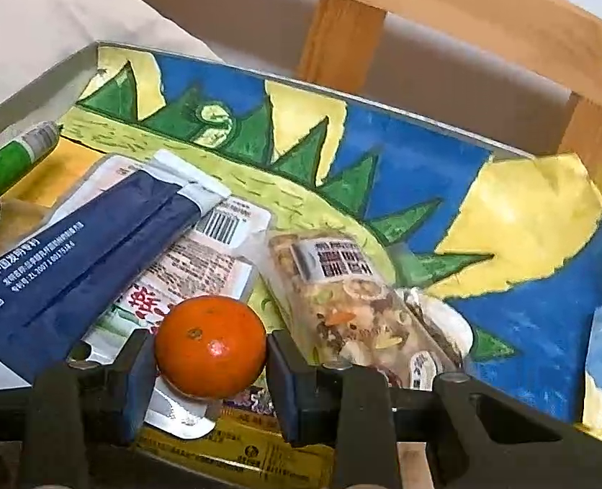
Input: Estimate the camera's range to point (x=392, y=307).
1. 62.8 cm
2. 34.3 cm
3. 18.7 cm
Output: 3
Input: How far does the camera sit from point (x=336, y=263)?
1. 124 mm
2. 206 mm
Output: 2
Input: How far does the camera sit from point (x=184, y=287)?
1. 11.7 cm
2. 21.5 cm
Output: 2
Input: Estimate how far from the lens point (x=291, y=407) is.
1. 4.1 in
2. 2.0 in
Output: 1
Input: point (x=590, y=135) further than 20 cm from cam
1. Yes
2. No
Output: 1
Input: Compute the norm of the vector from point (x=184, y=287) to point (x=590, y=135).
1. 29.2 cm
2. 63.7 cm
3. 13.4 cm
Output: 1
